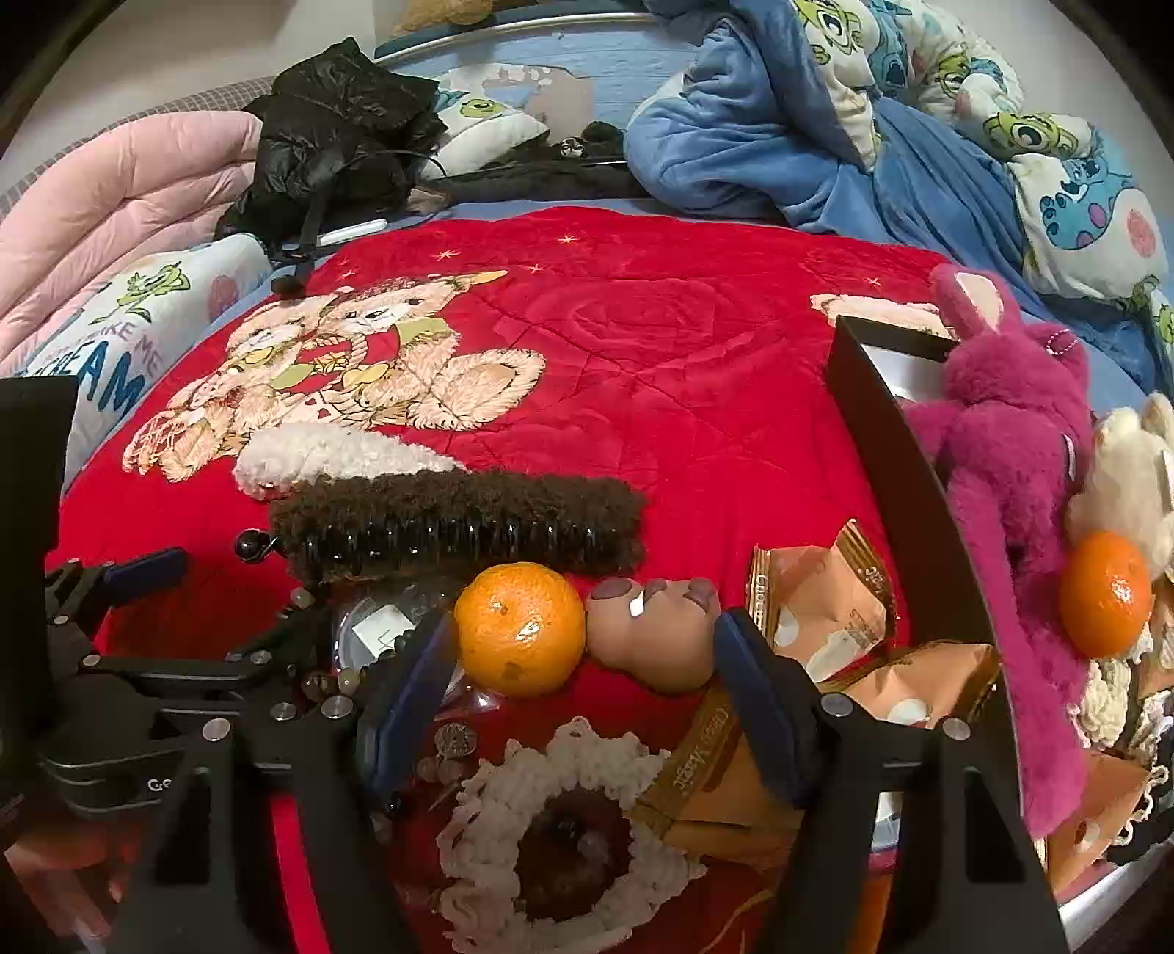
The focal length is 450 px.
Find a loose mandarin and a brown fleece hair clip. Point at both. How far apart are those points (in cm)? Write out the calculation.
Loose mandarin: at (521, 627), depth ≈ 11.3 cm
Brown fleece hair clip: at (456, 521), depth ≈ 12.8 cm
Gap across the image ≈ 3.4 cm
Depth gap = 12.8 - 11.3 = 1.5 cm
Total distance = sqrt(gap across the image^2 + depth gap^2) = sqrt(3.4^2 + 1.5^2) = 3.7 cm
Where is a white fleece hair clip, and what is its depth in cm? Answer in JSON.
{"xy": [330, 452], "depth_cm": 15.5}
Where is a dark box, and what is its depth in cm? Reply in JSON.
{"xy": [916, 470], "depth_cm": 13.2}
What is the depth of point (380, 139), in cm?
63.8
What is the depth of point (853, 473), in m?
0.18
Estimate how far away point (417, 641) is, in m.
0.09
